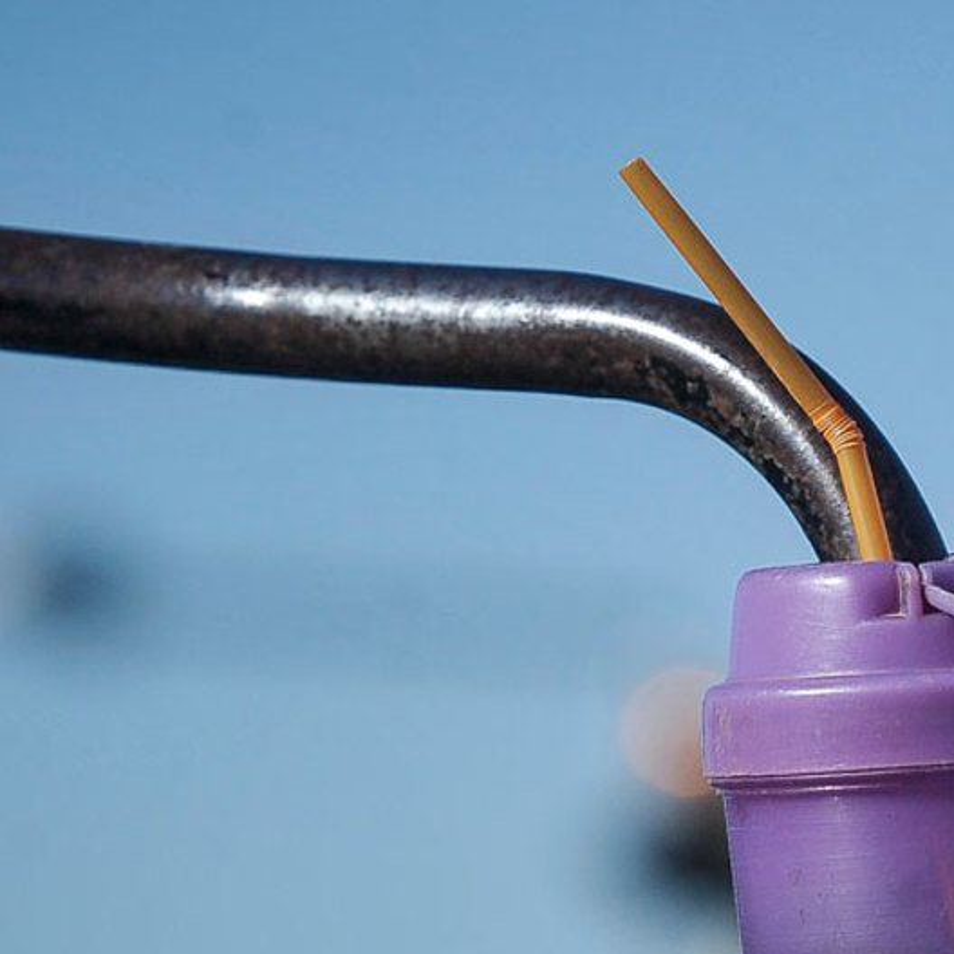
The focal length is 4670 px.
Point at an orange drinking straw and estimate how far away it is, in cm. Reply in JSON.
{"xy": [774, 358], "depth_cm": 75.7}
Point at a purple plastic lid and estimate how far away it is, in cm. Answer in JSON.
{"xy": [936, 671], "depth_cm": 77.6}
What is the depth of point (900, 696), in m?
0.775
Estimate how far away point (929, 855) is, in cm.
78.4
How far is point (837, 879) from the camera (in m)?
0.790
